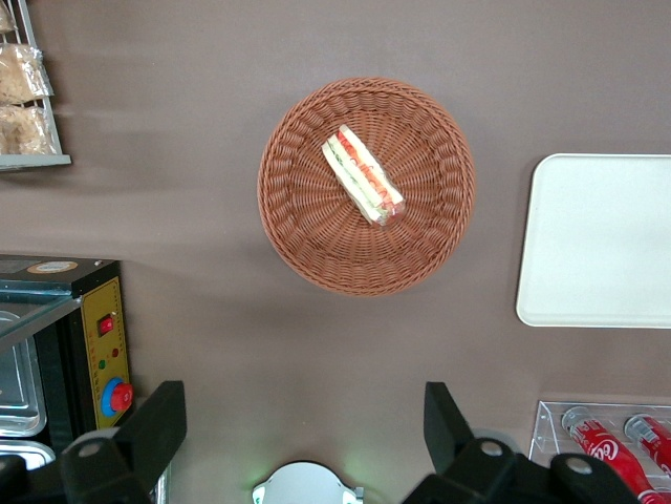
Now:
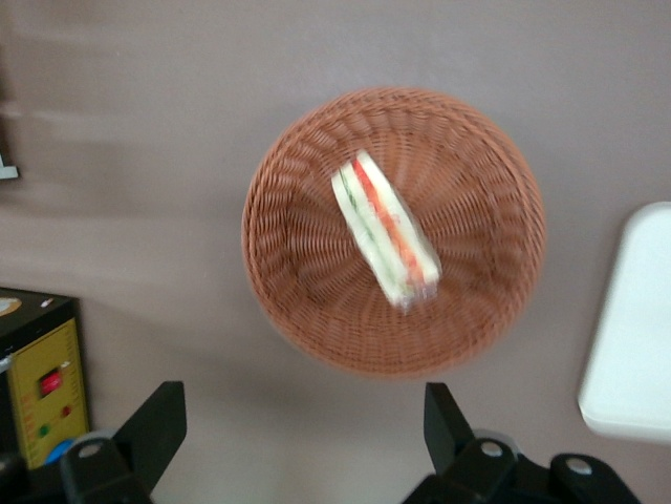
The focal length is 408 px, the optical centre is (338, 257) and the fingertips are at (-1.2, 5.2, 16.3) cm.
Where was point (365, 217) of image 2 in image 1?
[348, 168]
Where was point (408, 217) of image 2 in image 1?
[379, 166]
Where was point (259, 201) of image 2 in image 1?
[270, 165]
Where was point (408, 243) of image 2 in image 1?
[381, 182]
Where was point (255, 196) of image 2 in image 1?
[267, 161]
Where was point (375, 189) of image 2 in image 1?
[354, 148]
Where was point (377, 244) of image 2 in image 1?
[359, 184]
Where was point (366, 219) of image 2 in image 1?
[349, 169]
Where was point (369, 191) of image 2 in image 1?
[350, 150]
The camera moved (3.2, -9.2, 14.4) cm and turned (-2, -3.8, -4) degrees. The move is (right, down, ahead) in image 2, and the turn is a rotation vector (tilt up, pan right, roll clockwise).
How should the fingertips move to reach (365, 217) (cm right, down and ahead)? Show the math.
Match in image 1: (348, 168)
Lens distortion: small
With the camera's turn undone = (348, 168) rotated by (2, 3.8, 4) degrees = (382, 154)
Parallax in y = 154 - 217 = -63 px
Pixels from centre = 154 - 257 = -103 px
Depth = (focal length · move down - pixels from centre · move ahead) / parallax = (408 · (-9.2) - (-103) · 14.4) / (-63) = (-3753.6 - (-1483.2)) / (-63) = -2270.4 / (-63) = 36.0 cm
Right of the camera = (x - centre x) · depth / focal length = (365 - 338) · 36.0 / 408 = 2.4 cm
Down from the camera = (y - centre y) · depth / focal length = (217 - 257) · 36.0 / 408 = -3.5 cm
Offset = (right, down, depth) - fingertips = (2.4, -3.5, 36.0) - (-1.2, 5.2, 16.3) = (3.6, -8.7, 19.7) cm
Is that point where the fingertips would close? no
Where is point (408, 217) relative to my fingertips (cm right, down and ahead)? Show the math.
Match in image 1: (379, 166)
Lens distortion: small
With the camera's turn undone = (379, 166) rotated by (2, 3.8, 4) degrees = (414, 154)
Parallax in y = 154 - 217 = -63 px
Pixels from centre = 154 - 257 = -103 px
Depth = (focal length · move down - pixels from centre · move ahead) / parallax = (408 · (-9.2) - (-103) · 14.4) / (-63) = (-3753.6 - (-1483.2)) / (-63) = -2270.4 / (-63) = 36.0 cm
Right of the camera = (x - centre x) · depth / focal length = (408 - 338) · 36.0 / 408 = 6.2 cm
Down from the camera = (y - centre y) · depth / focal length = (217 - 257) · 36.0 / 408 = -3.5 cm
Offset = (right, down, depth) - fingertips = (6.2, -3.5, 36.0) - (-1.2, 5.2, 16.3) = (7.4, -8.7, 19.7) cm
Is that point where the fingertips would close? no
